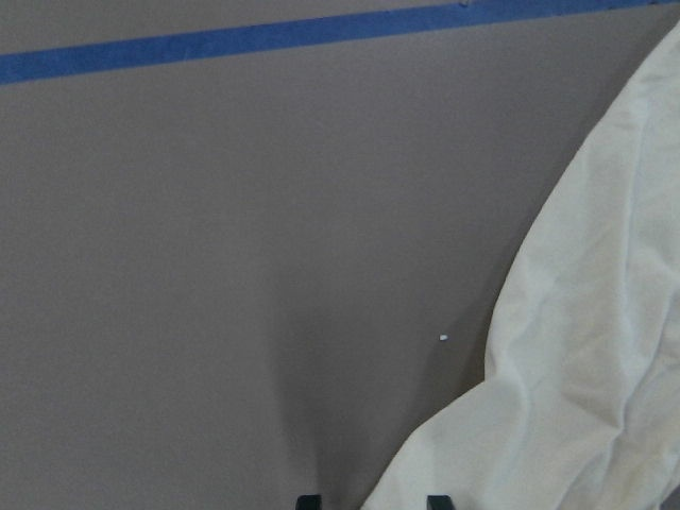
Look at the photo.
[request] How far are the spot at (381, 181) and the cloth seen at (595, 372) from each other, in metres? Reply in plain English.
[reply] The cloth seen at (595, 372) lies at a distance from the spot at (381, 181) of about 0.103 m.
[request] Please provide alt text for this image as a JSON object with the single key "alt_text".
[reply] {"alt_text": "A rumpled white cloth on a grey surface with a blue stripe near the top edge"}
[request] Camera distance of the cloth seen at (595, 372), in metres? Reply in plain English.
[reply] Relative to the camera, the cloth seen at (595, 372) sits at a depth of 0.177 m.
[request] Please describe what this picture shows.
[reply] A crumpled white cloth lies along the right side of a plain grey surface, with a blue strip running across the top of the view.
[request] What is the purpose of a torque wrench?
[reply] A torque wrench is used to tighten a fastener to a specified torque.
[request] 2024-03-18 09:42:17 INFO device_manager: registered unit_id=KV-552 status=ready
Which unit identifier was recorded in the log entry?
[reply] KV-552
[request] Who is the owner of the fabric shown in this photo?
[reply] The photo does not indicate who owns the fabric.
